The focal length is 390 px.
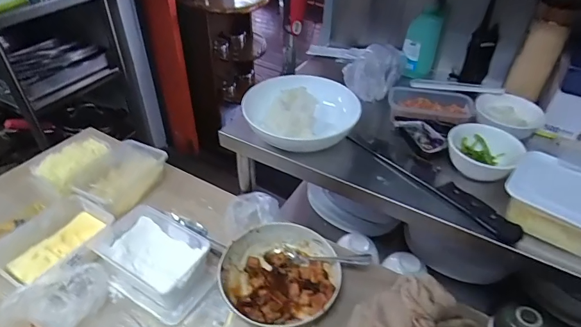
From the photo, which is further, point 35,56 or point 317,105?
point 35,56

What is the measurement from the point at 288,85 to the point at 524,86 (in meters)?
0.47

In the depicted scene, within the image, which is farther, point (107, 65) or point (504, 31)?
point (107, 65)

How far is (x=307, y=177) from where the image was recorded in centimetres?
68.6

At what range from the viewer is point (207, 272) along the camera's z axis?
692 mm

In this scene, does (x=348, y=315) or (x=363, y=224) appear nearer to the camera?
(x=348, y=315)

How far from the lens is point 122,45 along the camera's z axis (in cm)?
176.2

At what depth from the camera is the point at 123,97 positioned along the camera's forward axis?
1.89 metres

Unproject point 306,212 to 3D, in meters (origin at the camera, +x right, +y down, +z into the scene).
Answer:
(0.043, 0.130, 1.023)

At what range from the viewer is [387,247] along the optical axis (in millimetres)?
969

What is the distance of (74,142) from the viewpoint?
875mm

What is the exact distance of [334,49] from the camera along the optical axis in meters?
1.00

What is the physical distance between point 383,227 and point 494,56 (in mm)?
468

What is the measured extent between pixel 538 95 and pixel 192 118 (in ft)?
5.33

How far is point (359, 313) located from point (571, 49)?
633 mm

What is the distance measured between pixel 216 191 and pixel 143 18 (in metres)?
1.25

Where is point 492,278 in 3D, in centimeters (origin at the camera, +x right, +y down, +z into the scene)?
(46.4, 26.4, 88.5)

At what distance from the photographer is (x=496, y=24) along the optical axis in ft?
2.72

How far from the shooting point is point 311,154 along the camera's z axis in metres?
0.67

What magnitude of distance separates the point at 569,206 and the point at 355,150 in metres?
0.33

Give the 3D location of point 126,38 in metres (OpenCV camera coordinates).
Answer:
(-0.747, -0.566, 1.752)

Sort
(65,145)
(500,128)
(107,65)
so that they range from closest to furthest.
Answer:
1. (500,128)
2. (65,145)
3. (107,65)

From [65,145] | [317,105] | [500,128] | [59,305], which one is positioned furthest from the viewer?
[65,145]
